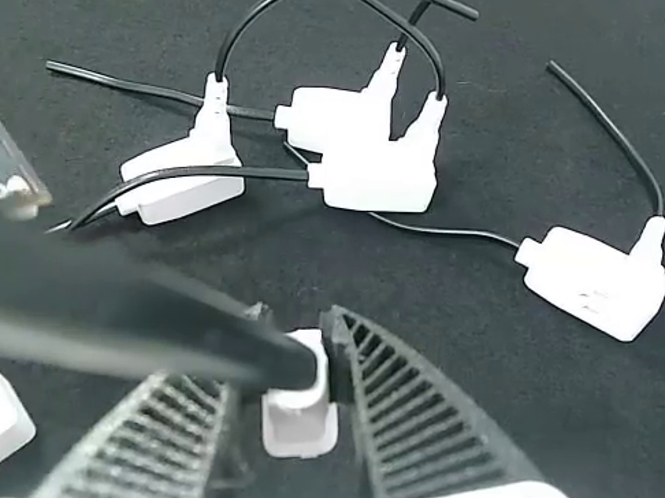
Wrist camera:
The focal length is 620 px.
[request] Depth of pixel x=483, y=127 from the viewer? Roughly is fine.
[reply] Approximately 31 cm.
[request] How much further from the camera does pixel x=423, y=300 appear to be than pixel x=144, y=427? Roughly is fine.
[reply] Approximately 17 cm.
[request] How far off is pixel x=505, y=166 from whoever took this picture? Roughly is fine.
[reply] Approximately 30 cm.
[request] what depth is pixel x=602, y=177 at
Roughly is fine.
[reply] Approximately 30 cm.
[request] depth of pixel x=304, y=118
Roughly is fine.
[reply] Approximately 29 cm.
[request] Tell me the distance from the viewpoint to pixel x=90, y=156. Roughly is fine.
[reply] Approximately 30 cm.
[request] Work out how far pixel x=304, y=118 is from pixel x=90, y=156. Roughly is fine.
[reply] Approximately 10 cm.
